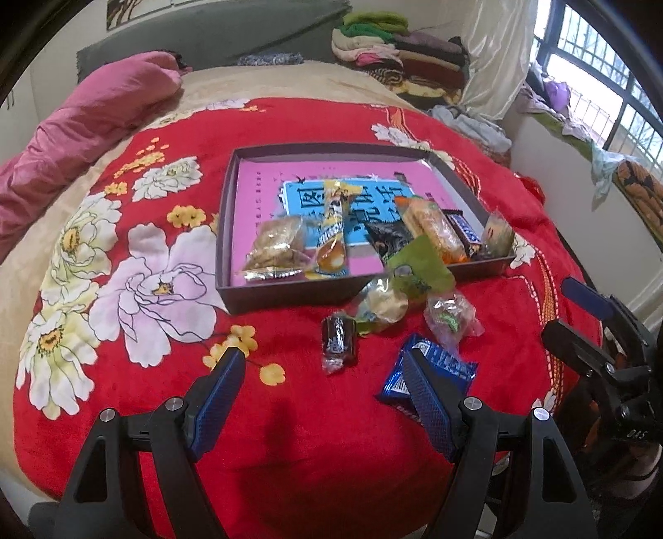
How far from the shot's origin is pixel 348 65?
1.274 m

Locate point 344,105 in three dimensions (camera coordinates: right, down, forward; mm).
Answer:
(45, -444, 525)

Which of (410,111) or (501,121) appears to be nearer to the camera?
(410,111)

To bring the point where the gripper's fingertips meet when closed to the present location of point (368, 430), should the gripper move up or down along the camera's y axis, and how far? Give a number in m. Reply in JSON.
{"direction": "down", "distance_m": 0.067}

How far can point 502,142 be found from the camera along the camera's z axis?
101.9 cm

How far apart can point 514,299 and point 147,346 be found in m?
0.349

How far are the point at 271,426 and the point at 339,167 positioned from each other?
0.314m

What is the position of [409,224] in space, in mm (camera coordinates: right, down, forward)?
(89, -64, 262)

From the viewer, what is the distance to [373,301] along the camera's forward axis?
0.612ft

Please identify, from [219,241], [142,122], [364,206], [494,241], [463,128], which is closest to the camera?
[219,241]

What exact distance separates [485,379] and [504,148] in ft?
4.940

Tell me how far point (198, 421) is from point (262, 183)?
0.922 feet

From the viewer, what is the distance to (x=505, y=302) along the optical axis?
0.223 metres

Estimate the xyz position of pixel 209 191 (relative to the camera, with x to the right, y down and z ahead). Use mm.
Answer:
(-138, -109, 266)

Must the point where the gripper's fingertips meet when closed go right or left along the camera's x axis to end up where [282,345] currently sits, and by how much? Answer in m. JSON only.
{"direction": "left", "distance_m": 0.032}

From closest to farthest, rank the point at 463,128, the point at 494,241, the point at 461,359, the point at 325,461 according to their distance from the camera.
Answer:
1. the point at 325,461
2. the point at 461,359
3. the point at 494,241
4. the point at 463,128

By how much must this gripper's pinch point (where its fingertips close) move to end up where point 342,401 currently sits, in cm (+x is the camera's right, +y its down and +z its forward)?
(1.2, 4.8, 3.8)

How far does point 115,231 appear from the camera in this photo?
208 millimetres

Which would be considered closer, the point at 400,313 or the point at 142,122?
the point at 400,313

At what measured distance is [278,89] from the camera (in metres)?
0.634

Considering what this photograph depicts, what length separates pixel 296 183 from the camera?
0.972ft

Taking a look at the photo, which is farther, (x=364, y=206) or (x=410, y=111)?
(x=410, y=111)

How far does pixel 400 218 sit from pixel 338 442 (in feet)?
0.766

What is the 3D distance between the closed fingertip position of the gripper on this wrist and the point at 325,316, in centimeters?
6.9

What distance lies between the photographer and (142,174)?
0.275 meters

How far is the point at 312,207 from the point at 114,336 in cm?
23.6

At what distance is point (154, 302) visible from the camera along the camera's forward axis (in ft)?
0.564
